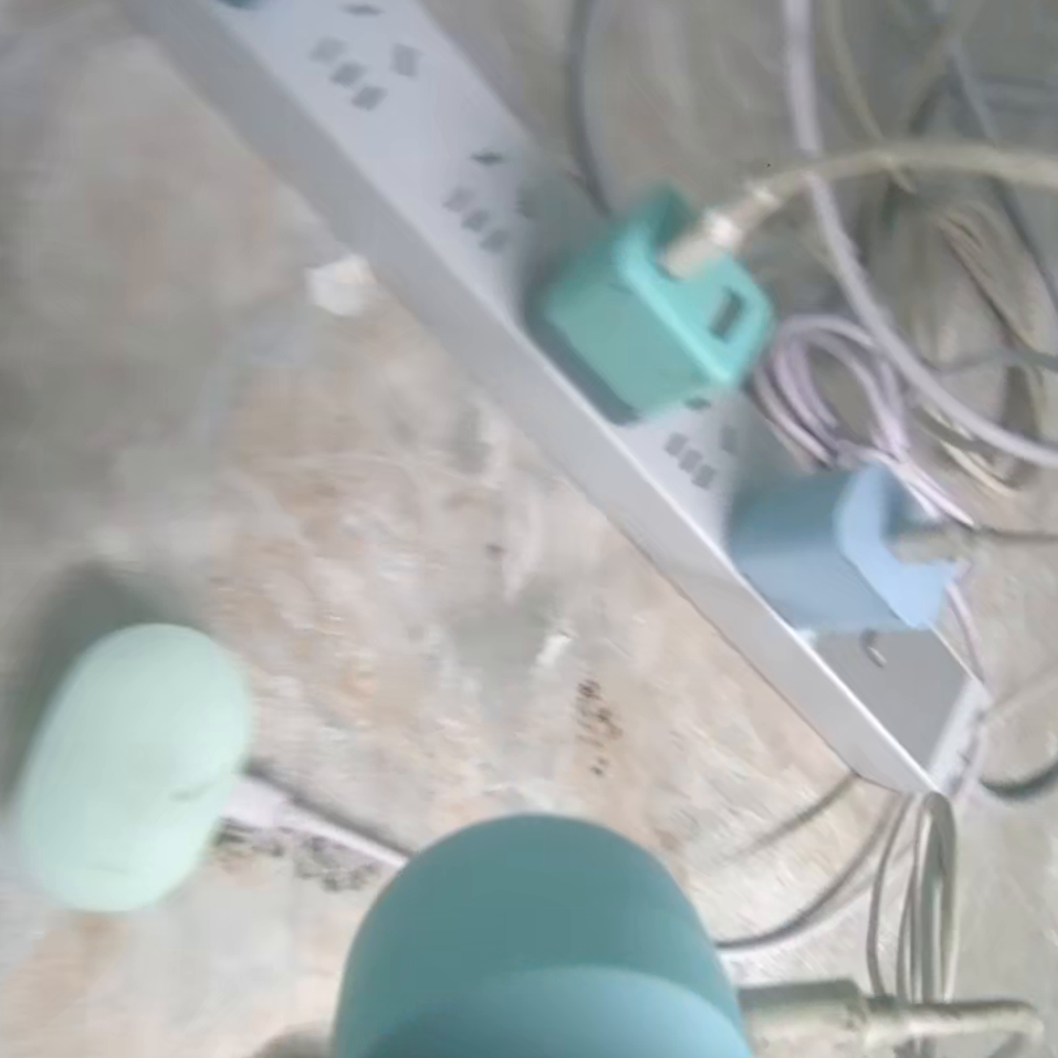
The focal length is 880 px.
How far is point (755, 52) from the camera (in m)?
0.309
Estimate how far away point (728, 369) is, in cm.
20.1
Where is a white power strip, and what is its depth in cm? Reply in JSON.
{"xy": [330, 71], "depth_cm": 20.8}
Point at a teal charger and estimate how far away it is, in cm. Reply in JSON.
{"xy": [652, 337], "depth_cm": 20.0}
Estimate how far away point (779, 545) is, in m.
0.239
